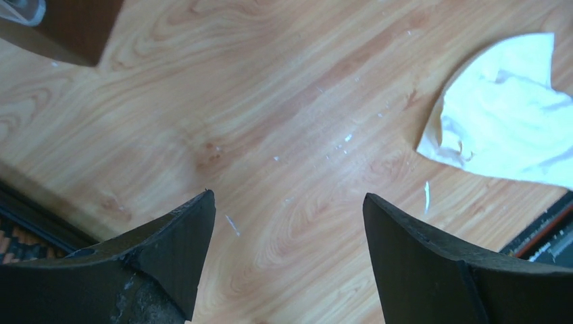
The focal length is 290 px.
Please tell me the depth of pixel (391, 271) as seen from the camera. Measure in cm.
11 cm
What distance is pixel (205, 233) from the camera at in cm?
13 cm
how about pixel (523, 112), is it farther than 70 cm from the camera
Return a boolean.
False
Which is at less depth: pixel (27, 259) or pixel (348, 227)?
Pixel (27, 259)
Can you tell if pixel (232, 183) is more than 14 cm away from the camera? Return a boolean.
True
